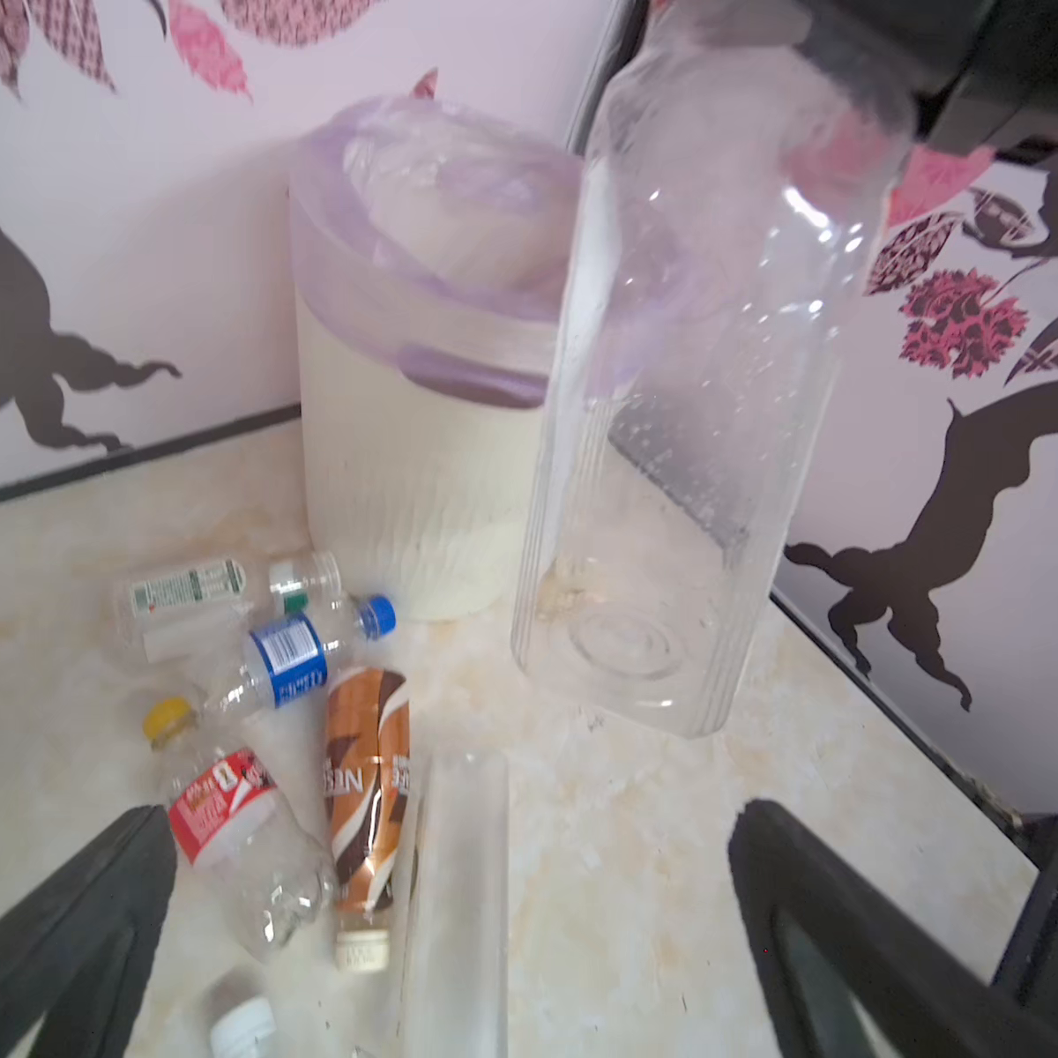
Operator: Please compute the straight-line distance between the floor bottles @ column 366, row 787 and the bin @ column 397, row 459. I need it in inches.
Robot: Straight line: 7.7 inches.
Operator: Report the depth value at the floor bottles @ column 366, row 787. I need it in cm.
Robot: Estimated at 37.4 centimetres.
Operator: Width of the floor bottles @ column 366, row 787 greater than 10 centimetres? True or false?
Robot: False.
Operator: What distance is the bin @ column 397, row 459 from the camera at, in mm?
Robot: Estimated at 376 millimetres.
